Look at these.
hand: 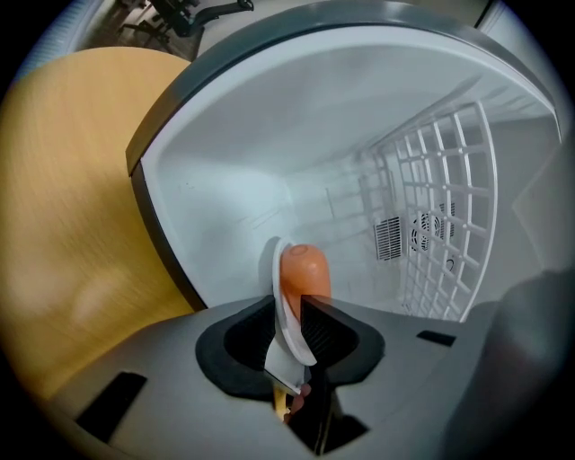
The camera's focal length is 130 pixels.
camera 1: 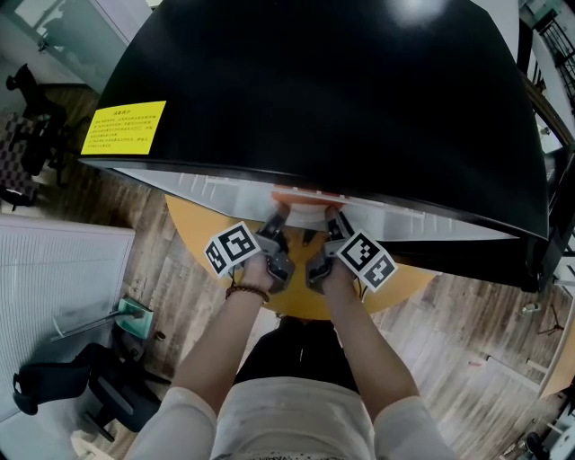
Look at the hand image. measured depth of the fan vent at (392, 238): 9 inches
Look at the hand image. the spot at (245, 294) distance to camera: 4 inches
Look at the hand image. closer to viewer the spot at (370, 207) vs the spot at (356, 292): the spot at (370, 207)
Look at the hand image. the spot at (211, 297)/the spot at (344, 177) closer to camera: the spot at (211, 297)
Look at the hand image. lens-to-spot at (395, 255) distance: 10 inches
